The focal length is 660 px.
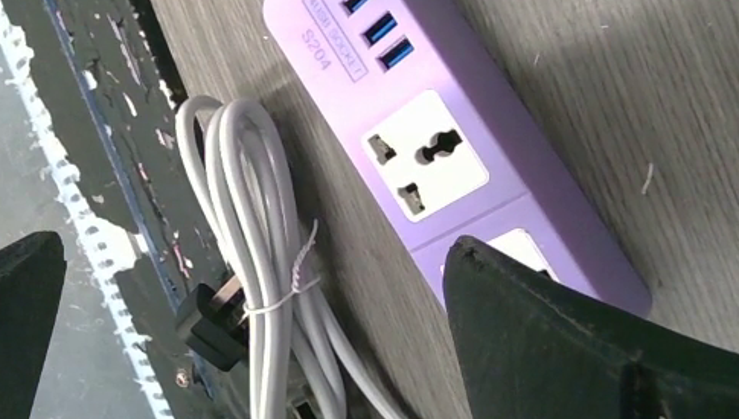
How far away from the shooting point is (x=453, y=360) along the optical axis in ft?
0.90

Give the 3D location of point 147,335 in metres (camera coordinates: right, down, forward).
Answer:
(-0.131, 0.075, 0.377)

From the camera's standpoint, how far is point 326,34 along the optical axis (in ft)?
0.71

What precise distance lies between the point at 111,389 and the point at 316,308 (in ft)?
0.72

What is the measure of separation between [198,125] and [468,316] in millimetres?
183

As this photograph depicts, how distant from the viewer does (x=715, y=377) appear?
0.248ft

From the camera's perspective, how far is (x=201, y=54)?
290 mm

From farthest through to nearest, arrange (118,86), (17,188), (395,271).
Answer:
(17,188) → (118,86) → (395,271)

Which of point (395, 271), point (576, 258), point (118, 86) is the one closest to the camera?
point (576, 258)

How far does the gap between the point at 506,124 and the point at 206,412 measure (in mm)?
249

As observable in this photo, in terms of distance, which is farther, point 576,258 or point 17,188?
point 17,188

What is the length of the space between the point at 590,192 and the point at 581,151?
0.045 ft

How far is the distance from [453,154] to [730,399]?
0.15m

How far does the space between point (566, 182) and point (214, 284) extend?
0.19m

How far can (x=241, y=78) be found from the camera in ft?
0.93

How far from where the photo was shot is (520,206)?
203 millimetres

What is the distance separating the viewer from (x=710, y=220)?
0.21m

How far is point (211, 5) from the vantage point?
27.8 cm

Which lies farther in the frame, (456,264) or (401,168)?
(401,168)

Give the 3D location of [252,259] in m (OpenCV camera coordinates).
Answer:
(-0.046, 0.020, 0.256)

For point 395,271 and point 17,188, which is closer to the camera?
point 395,271

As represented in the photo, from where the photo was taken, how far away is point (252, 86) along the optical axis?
280 mm

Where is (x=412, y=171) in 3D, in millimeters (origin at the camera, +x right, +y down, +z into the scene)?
(13, -12, 218)
